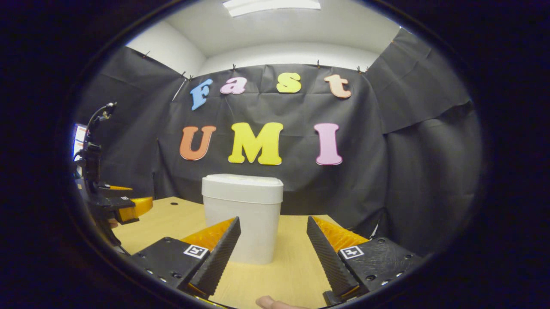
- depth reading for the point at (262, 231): 29.4 cm
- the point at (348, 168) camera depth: 78.3 cm
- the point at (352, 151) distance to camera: 78.6 cm
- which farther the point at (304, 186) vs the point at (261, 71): the point at (261, 71)
